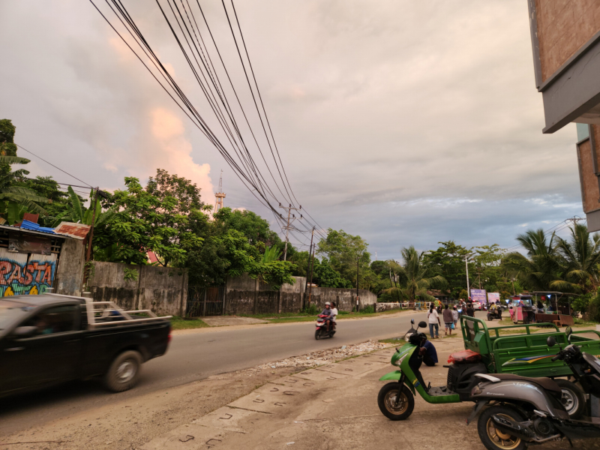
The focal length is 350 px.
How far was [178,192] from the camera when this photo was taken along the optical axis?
26.9m

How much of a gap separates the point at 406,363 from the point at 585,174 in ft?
25.6

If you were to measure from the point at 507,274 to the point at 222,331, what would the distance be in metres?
54.1

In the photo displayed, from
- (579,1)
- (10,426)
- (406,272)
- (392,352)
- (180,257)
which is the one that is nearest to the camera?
(10,426)

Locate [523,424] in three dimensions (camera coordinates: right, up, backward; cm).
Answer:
(232, -207, -365)

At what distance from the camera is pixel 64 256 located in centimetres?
1518

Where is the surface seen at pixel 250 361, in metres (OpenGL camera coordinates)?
(-1.29, -3.58, -9.26)

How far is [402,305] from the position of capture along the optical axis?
1887 inches

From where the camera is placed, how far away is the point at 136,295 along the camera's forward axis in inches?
704

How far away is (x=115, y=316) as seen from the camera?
6.52m

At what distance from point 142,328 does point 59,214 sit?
596 inches

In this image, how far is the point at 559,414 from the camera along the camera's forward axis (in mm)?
3715

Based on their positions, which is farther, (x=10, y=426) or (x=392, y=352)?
(x=392, y=352)

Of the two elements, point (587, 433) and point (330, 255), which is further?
point (330, 255)

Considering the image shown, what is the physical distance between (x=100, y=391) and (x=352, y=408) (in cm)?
425

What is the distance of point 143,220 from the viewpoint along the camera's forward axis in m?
18.4

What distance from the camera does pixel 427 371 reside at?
773 cm

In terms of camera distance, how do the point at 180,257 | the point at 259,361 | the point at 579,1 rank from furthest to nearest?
the point at 180,257, the point at 259,361, the point at 579,1

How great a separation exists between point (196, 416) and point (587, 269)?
95.2 feet

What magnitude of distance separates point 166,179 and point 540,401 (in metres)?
26.8

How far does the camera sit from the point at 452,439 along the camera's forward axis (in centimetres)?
414

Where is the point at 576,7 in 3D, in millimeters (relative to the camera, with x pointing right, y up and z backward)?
(4554, 3590, -5801)

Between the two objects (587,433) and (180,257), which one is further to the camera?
(180,257)
